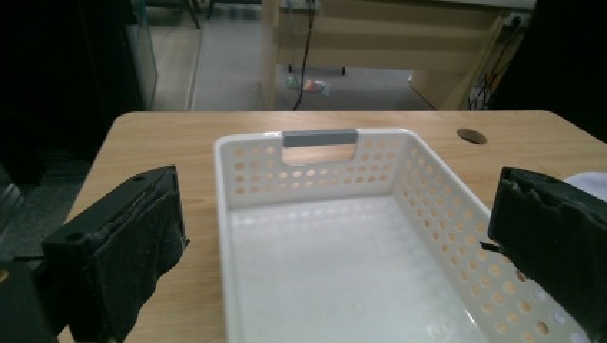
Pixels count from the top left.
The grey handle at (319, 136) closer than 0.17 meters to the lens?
No.
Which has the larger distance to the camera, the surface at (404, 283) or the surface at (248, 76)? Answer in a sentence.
Looking at the surface at (404, 283) and the surface at (248, 76), the one further back is the surface at (248, 76).
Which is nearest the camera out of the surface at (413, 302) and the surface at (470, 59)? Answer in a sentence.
Depth-wise, of the surface at (413, 302) and the surface at (470, 59), the nearer is the surface at (413, 302).
